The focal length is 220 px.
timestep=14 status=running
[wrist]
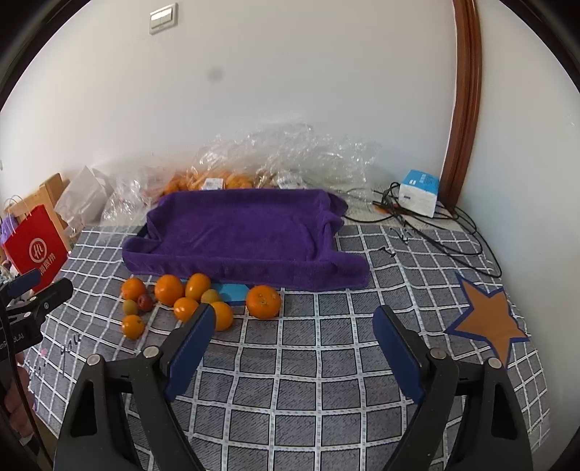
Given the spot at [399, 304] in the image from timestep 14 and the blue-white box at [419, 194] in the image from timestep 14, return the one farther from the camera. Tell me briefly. The blue-white box at [419, 194] in the image from timestep 14 sits farther back.
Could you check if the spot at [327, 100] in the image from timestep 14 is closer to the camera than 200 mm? no
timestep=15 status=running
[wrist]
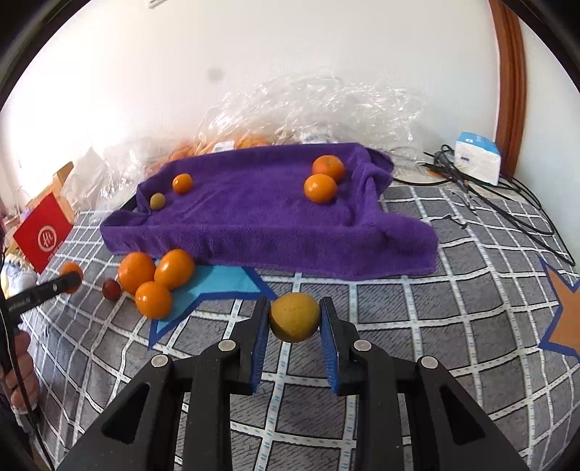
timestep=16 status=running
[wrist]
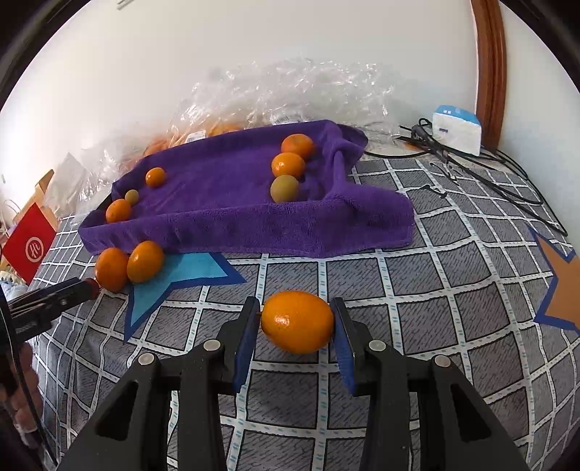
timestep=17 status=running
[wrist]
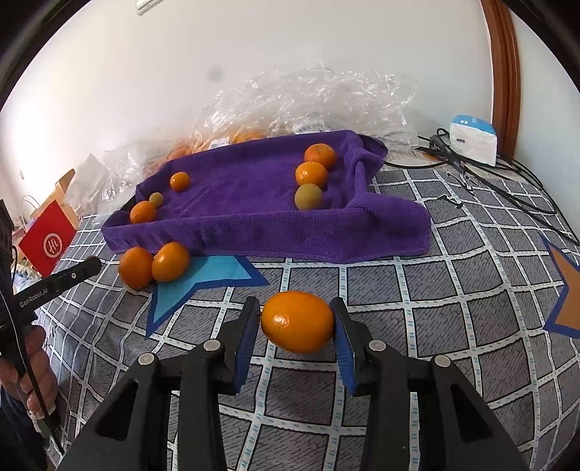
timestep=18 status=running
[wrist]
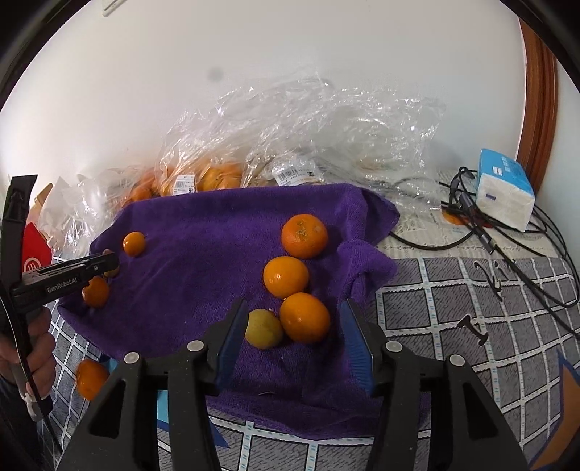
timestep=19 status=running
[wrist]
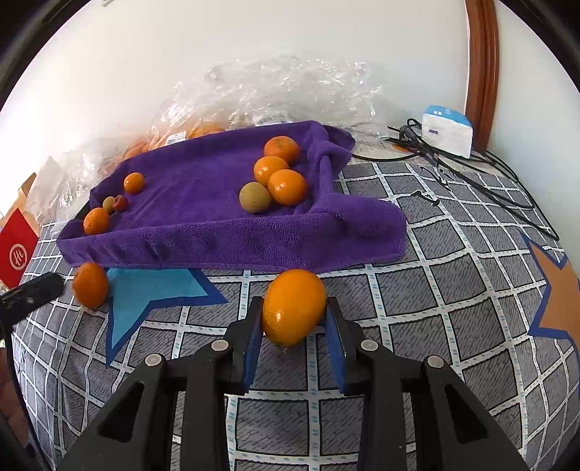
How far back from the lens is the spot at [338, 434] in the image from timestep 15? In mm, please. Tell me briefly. Roughly 87 mm.
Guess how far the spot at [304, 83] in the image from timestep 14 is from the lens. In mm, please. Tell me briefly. About 427 mm.
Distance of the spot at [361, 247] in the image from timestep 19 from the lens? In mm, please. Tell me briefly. Its depth is about 145 mm.
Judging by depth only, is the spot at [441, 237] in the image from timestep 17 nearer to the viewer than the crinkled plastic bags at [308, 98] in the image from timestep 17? yes
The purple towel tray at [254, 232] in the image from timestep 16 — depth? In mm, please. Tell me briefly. Maybe 161 mm.
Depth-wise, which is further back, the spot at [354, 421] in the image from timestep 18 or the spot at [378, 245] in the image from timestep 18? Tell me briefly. The spot at [378, 245] in the image from timestep 18.
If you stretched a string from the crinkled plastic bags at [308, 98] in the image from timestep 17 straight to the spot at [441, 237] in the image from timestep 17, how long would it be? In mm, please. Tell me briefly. Somewhere around 341 mm.
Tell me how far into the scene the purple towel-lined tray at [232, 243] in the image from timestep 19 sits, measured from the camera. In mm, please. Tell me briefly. About 144 mm.
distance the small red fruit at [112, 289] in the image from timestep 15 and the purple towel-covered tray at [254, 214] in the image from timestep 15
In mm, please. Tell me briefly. Straight line: 175 mm.
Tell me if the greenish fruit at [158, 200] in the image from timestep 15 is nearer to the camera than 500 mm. yes
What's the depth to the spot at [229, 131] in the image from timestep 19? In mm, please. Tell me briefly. About 277 mm from the camera.
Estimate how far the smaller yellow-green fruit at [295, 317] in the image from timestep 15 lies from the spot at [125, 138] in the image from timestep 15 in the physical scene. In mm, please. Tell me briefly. About 751 mm, straight-line.
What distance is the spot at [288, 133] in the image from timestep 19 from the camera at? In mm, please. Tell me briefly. The camera is 271 mm from the spot at [288, 133] in the image from timestep 19.
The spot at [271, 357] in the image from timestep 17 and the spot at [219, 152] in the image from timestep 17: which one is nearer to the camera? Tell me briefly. the spot at [271, 357] in the image from timestep 17
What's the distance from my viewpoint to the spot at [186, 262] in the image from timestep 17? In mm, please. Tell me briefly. Around 183 mm.
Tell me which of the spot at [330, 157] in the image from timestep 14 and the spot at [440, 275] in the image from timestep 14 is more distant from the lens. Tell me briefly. Looks like the spot at [330, 157] in the image from timestep 14.
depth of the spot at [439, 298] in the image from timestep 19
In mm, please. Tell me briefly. Its depth is about 121 mm.
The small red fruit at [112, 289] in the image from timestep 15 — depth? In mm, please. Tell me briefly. That's 164 mm.
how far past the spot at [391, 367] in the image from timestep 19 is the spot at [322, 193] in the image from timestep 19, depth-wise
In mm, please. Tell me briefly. That's about 93 mm.
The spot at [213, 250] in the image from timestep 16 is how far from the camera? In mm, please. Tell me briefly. 177 mm.
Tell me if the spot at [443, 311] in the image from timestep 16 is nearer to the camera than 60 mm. no
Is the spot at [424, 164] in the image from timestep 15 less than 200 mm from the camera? no
